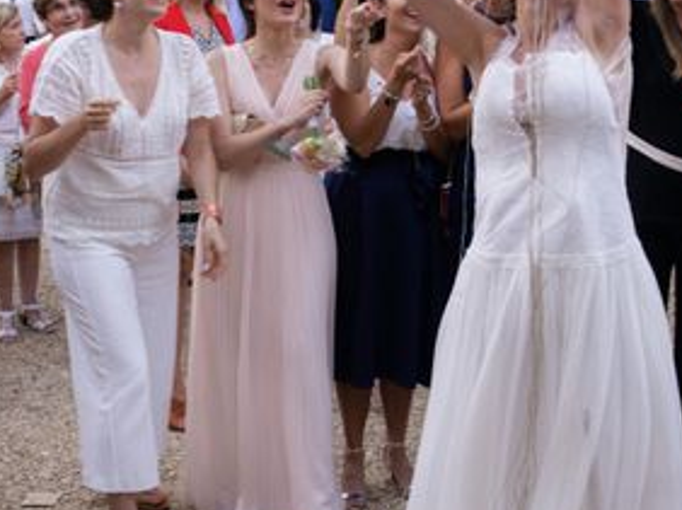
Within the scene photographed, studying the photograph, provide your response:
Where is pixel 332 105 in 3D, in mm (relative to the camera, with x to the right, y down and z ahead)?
(-29, -526, 5697)

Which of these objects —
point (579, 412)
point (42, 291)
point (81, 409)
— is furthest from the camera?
point (42, 291)

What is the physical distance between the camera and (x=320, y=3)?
352 inches

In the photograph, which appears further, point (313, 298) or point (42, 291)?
point (42, 291)

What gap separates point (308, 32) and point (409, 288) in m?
1.09

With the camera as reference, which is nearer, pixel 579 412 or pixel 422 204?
pixel 579 412

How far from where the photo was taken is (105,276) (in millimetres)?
5269

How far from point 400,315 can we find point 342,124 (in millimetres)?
726

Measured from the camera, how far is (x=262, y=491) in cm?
576

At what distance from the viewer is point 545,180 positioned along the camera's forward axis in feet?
12.8

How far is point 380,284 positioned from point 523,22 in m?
2.10

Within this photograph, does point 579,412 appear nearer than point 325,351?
Yes

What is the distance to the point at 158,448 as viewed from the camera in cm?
541

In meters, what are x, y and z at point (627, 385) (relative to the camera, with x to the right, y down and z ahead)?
(0.68, 0.31, 3.86)

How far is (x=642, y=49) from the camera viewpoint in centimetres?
543

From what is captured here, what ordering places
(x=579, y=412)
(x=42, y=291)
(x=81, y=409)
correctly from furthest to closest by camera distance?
(x=42, y=291), (x=81, y=409), (x=579, y=412)

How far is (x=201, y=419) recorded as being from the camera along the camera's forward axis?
5.96 metres

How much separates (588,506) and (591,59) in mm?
1069

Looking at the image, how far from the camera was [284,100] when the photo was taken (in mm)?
5825

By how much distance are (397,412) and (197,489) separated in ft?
2.59

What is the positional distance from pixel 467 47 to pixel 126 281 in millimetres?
1736

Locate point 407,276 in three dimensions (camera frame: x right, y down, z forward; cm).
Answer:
(24, 8, 586)

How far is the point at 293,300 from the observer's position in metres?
5.72
